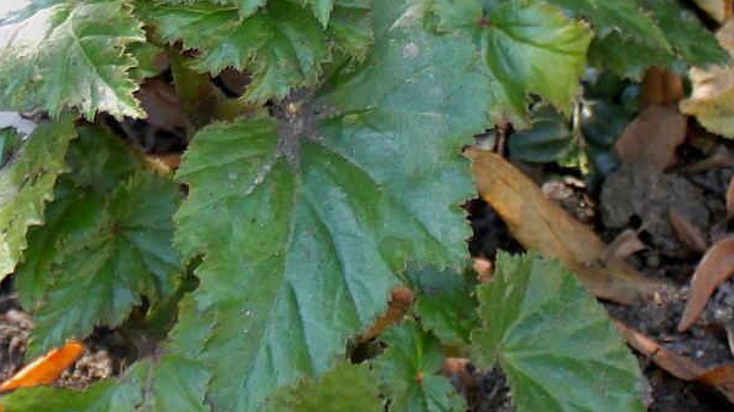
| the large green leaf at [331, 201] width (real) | 0.09 metres. |
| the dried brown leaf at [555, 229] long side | 0.10 metres. |
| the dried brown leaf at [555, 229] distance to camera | 0.72 metres. |
